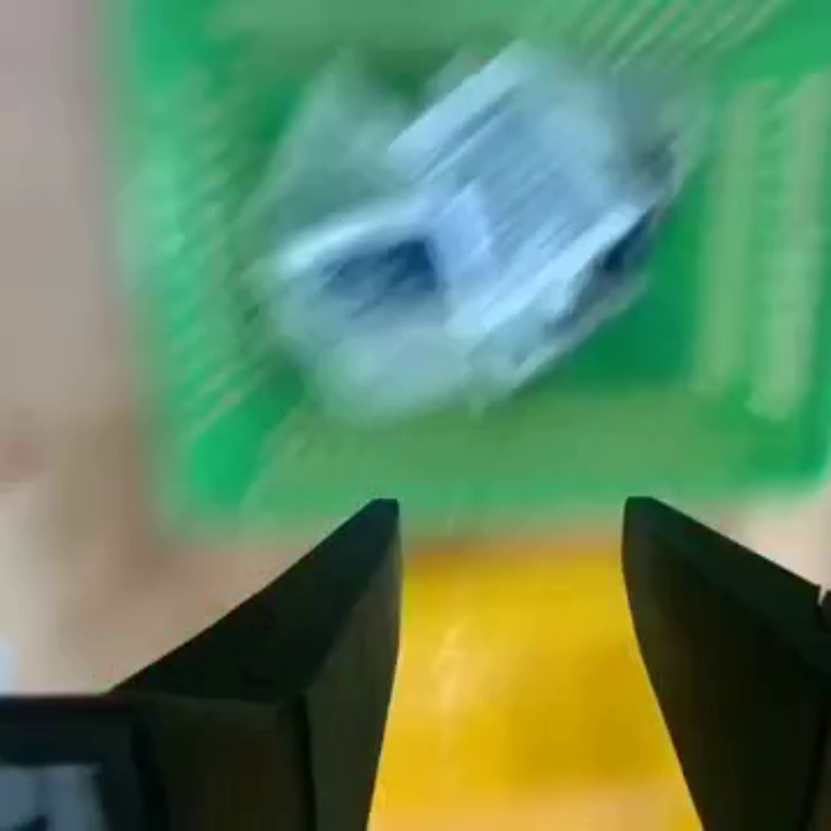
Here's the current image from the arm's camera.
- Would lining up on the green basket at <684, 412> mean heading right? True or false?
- true
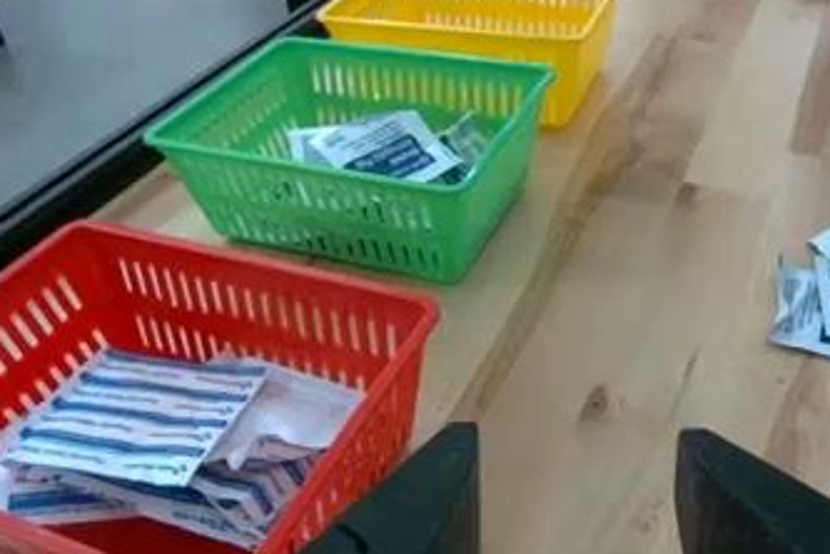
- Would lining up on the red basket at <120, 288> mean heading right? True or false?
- false
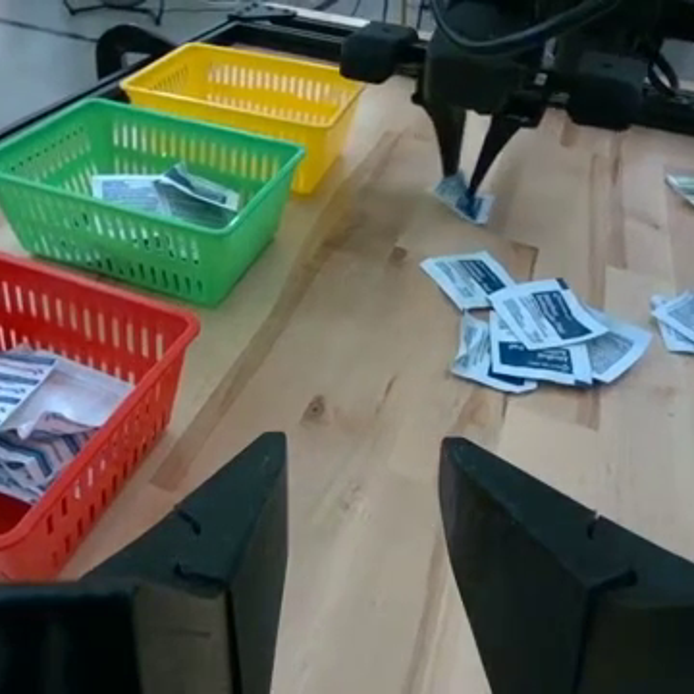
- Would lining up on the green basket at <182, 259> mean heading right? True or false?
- false
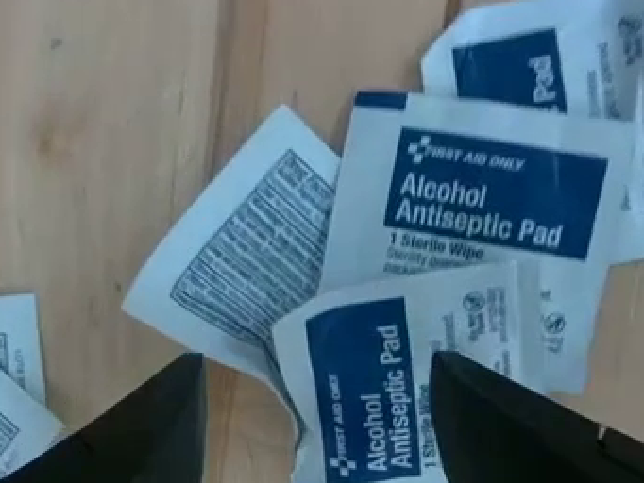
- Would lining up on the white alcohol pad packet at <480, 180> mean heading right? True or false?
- true
